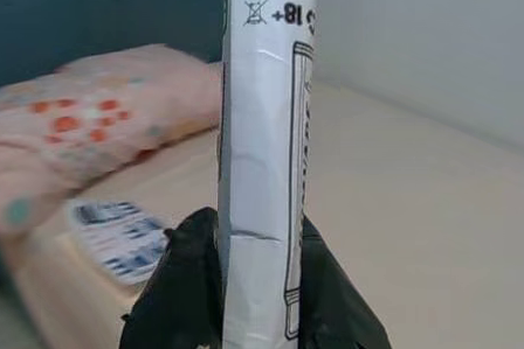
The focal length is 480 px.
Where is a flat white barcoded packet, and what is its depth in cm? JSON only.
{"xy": [268, 127], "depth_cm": 6.9}
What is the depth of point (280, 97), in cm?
6.9
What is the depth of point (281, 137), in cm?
6.9
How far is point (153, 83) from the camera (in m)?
0.928
